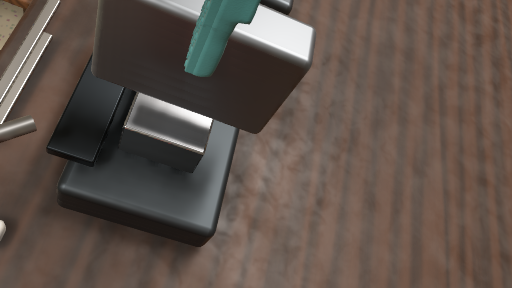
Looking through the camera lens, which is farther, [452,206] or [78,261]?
[452,206]

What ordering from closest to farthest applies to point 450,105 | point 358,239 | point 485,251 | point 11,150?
point 11,150 < point 358,239 < point 485,251 < point 450,105

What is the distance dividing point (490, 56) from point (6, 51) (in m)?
0.908

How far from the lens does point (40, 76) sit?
593mm

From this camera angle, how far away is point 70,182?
48.7 cm

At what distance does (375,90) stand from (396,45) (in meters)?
0.136

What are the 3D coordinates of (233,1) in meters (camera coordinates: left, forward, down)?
(0.007, 0.148, -0.046)

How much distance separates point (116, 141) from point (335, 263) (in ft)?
1.079

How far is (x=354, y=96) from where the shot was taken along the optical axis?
781 millimetres

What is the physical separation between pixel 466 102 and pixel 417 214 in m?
0.294

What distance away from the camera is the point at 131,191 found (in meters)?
0.507

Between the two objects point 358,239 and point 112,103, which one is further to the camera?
point 358,239

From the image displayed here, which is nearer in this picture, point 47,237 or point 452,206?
point 47,237

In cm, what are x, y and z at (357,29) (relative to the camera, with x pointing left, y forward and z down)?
(-19.0, 86.3, -21.4)

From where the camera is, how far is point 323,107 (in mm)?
745

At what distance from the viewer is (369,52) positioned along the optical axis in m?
0.846

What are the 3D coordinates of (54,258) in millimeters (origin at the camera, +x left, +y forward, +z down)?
(220, 504, 125)

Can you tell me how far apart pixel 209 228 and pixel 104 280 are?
12.9 cm

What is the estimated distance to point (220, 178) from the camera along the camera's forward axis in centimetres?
55.3

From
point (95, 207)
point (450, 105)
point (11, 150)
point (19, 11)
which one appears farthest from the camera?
point (19, 11)

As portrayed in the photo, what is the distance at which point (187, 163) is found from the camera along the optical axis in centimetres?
52.0

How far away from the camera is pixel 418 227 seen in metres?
0.705

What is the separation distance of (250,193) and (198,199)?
113 mm
